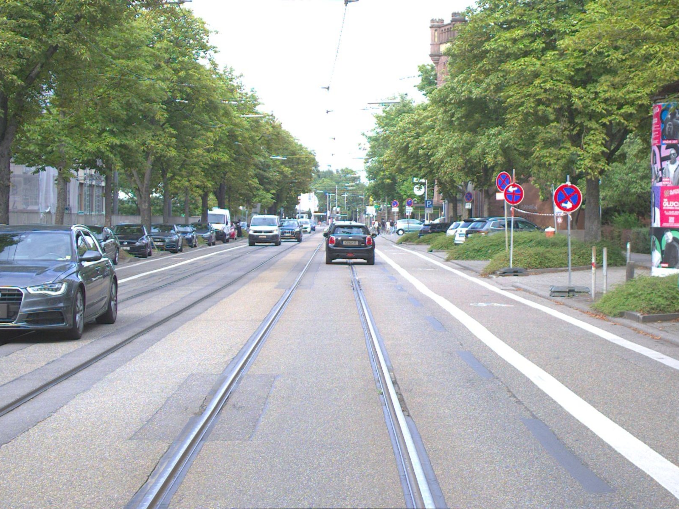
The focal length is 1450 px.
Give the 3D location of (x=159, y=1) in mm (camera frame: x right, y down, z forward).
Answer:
(-4272, -5973, 34554)

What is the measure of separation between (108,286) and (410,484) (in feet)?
37.7

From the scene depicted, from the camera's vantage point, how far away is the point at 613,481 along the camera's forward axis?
28.0ft

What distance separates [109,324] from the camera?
20.9m

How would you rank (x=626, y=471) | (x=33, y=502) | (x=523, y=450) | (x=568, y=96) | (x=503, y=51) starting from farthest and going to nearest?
(x=503, y=51) > (x=568, y=96) > (x=523, y=450) > (x=626, y=471) > (x=33, y=502)

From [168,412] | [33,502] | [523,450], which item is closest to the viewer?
[33,502]

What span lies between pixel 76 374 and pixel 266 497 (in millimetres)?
6607

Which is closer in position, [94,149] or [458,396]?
[458,396]

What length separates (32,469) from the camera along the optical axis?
8732mm

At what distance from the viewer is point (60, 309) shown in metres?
17.9

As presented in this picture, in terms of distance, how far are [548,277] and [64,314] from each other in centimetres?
2329

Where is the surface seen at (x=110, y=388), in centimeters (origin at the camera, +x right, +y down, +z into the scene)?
(-204, 119, 1294)

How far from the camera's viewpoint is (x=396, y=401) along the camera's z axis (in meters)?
12.3

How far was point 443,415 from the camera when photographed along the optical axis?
1140 centimetres

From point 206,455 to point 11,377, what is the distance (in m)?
5.01

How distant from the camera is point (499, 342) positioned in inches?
729

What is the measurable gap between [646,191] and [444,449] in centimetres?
5125

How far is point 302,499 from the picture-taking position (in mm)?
7864

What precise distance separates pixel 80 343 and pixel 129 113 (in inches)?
1262

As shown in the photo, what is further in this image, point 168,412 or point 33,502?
point 168,412

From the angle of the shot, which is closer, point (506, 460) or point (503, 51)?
point (506, 460)

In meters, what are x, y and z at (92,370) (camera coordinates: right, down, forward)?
(-2.55, 1.18, 14.95)

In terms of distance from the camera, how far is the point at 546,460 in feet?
30.6
